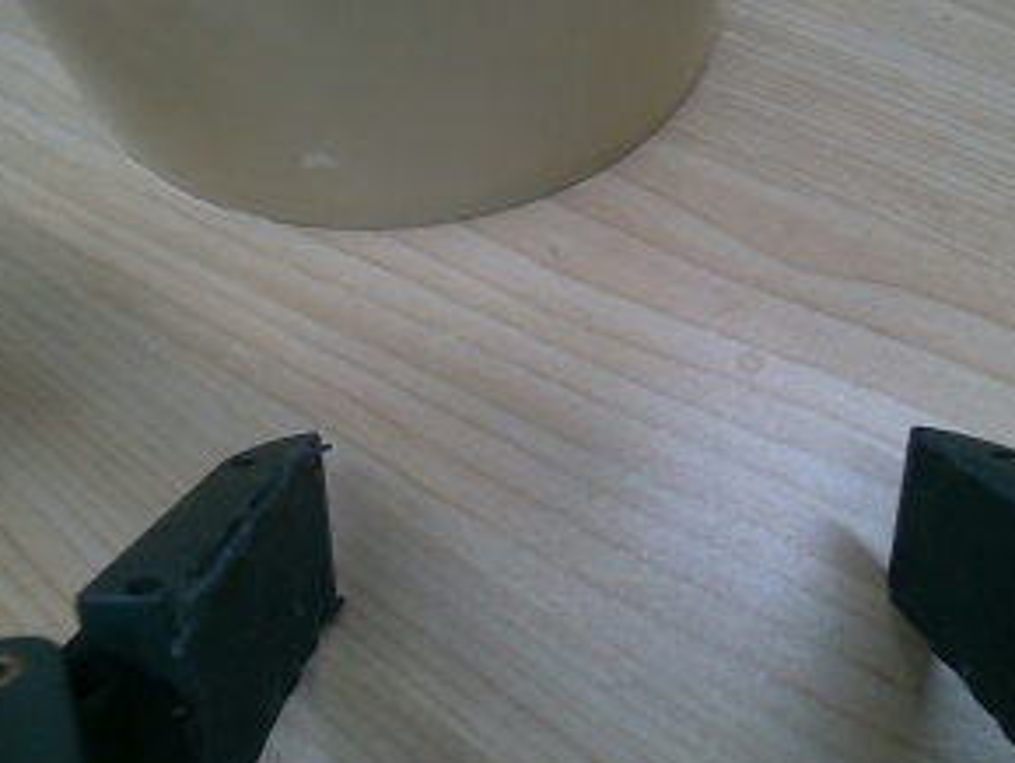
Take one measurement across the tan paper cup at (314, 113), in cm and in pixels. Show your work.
Real span ≈ 10.1 cm
Edge pixels: (103, 113), (670, 113)
Span in pixels = 670 - 103 = 567 px
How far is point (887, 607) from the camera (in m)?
0.10
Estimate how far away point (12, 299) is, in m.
0.13
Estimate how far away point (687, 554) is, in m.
0.10
